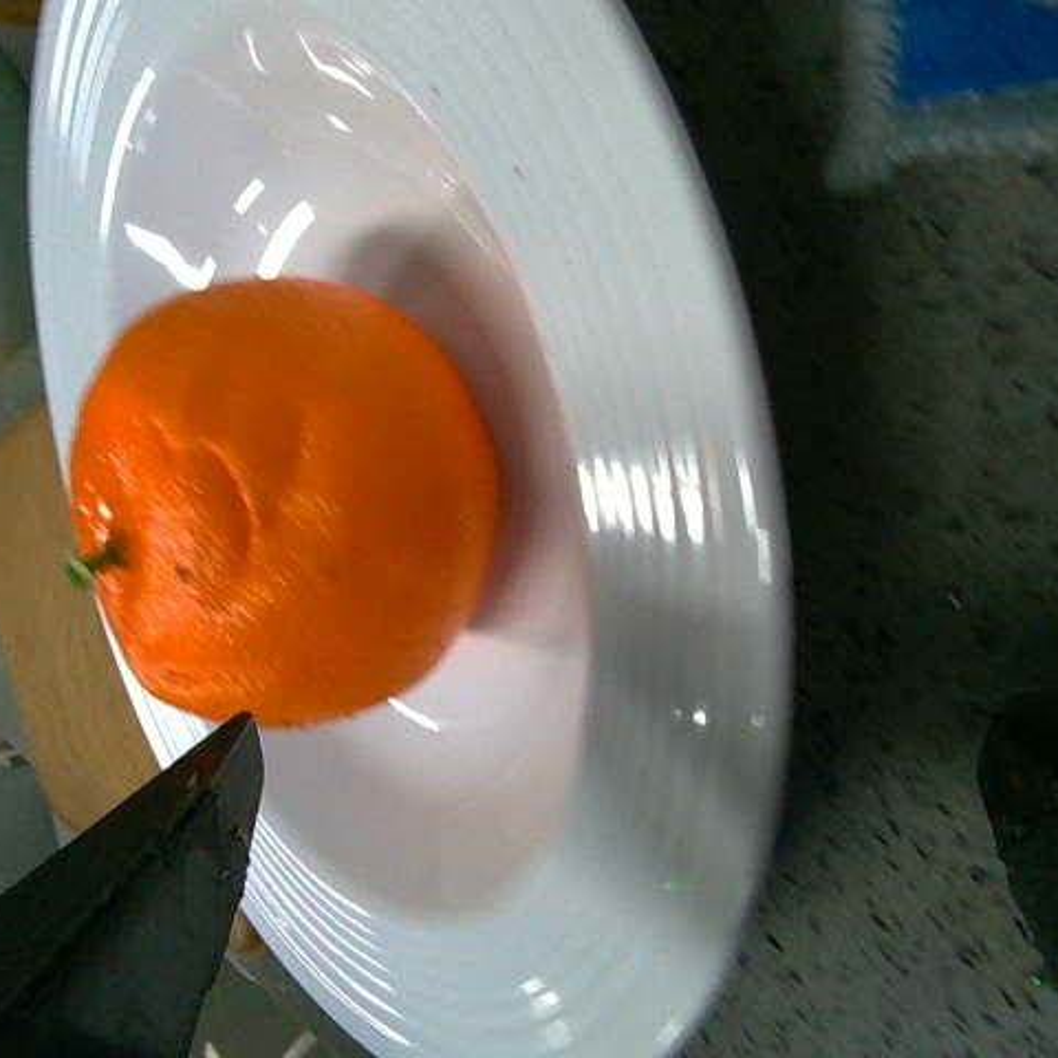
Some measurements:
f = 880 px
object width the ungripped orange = 6.5 centimeters
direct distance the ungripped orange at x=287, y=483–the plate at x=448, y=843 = 8.1 centimeters
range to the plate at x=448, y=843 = 16.3 centimeters
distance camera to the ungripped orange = 11.7 centimeters
